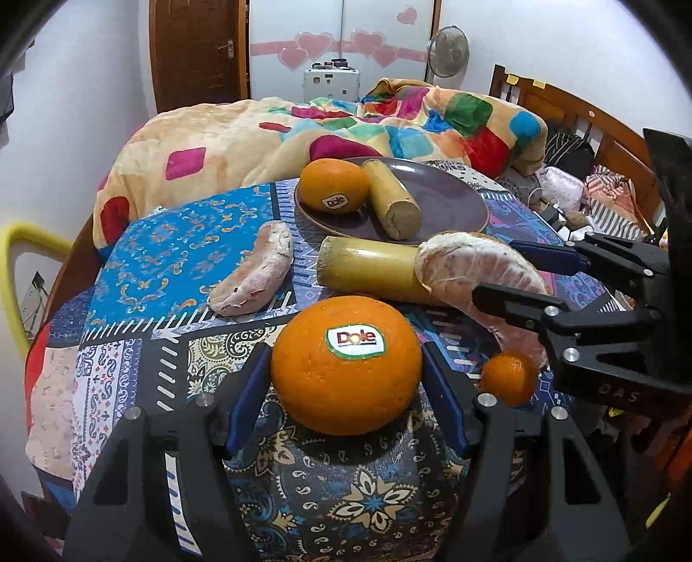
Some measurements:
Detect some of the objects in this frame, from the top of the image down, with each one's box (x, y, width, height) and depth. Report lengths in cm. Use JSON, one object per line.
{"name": "colorful patchwork blanket", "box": [93, 80, 454, 177], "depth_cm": 44.1}
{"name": "dark round plate", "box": [295, 157, 194, 88], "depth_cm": 26.6}
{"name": "yellow tube", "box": [317, 236, 130, 70], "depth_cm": 16.1}

